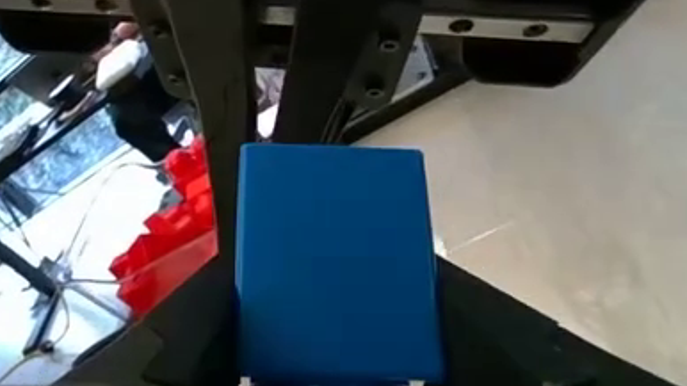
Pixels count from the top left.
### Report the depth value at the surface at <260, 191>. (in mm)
approx. 92 millimeters

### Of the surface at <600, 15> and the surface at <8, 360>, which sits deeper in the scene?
the surface at <8, 360>

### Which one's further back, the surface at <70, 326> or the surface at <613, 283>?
the surface at <70, 326>

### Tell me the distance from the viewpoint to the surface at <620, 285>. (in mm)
approx. 323 millimeters

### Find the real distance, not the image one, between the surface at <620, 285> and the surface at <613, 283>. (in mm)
approx. 3 millimeters

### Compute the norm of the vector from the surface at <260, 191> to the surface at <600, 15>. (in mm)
approx. 123 millimeters

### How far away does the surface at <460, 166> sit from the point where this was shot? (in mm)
approx. 457 millimeters

